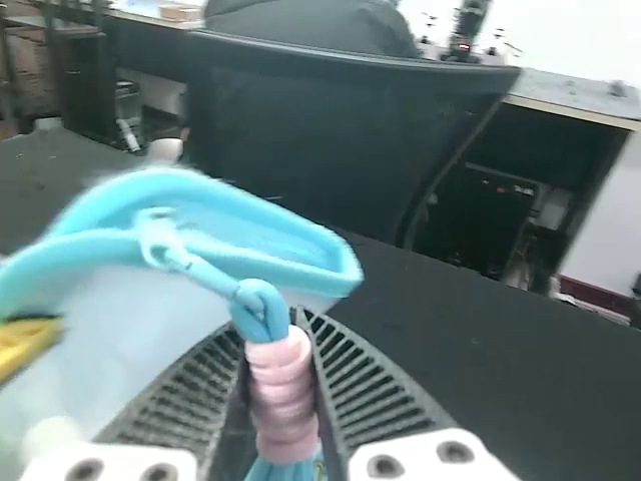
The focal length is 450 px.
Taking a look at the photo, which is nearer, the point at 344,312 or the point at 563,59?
the point at 344,312

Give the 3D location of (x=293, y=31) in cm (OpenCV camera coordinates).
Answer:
(-2.7, -28.7, 63.5)

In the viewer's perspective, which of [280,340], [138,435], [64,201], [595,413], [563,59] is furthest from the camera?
[563,59]

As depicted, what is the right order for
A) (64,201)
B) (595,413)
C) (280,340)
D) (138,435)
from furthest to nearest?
(64,201) → (595,413) → (280,340) → (138,435)

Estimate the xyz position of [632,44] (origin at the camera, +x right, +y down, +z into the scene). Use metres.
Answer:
(0.924, -0.557, 1.307)

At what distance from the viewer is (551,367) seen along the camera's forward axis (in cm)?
35.4

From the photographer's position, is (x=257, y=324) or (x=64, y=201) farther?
(x=64, y=201)

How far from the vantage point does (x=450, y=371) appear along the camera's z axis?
34.1 cm

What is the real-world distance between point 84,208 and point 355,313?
29.4cm

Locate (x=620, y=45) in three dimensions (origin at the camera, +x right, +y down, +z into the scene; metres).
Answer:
(0.898, -0.560, 1.323)

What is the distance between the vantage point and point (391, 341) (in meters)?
0.360

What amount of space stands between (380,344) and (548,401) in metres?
0.125

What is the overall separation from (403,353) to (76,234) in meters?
0.286

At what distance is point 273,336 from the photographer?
0.119 metres

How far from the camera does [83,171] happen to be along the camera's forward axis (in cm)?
54.3

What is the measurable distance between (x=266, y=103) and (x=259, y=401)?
20.83 inches

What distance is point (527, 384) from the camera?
1.109 ft

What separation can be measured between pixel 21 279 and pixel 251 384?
2.55 inches

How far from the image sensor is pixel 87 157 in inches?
22.60

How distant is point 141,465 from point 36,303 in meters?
0.067

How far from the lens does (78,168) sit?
0.547 m

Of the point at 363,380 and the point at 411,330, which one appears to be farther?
the point at 411,330

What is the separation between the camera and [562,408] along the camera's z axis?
0.324 m
